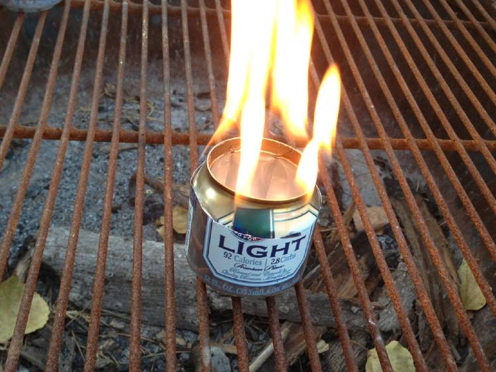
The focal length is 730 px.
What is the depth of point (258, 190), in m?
0.369
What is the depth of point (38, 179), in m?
0.569
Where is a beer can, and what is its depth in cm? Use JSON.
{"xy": [248, 230], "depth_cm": 32.7}
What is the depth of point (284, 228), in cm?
33.1
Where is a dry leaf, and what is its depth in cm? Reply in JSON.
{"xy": [469, 289], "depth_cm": 49.1}
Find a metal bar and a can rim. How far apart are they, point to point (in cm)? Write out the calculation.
Metal bar: pixel (268, 301), depth ≈ 37.4 cm
Can rim: pixel (266, 147), depth ≈ 37.2 cm
Offset in the image plane ≈ 7.9 cm
Depth offset = 37.4 - 37.2 = 0.2 cm
Total distance = √(offset in the image plane² + depth offset²) = √(7.9² + 0.2²) = 7.9 cm
